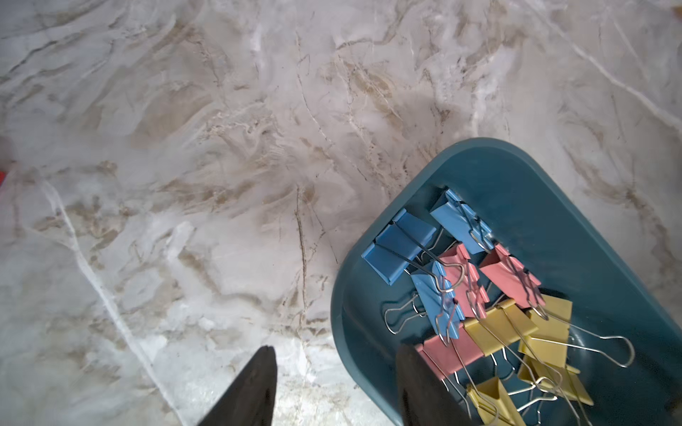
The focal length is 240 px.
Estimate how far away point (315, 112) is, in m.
0.201
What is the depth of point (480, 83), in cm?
22.4
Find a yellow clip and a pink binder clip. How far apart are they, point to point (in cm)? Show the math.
Yellow clip: at (496, 321), depth ≈ 19.4 cm
Pink binder clip: at (501, 267), depth ≈ 19.8 cm
Gap across the image ≈ 4.1 cm
Depth gap = 19.8 - 19.4 = 0.4 cm
Straight-line distance = sqrt(gap across the image^2 + depth gap^2) = sqrt(4.1^2 + 0.4^2) = 4.1 cm
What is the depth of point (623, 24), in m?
0.253
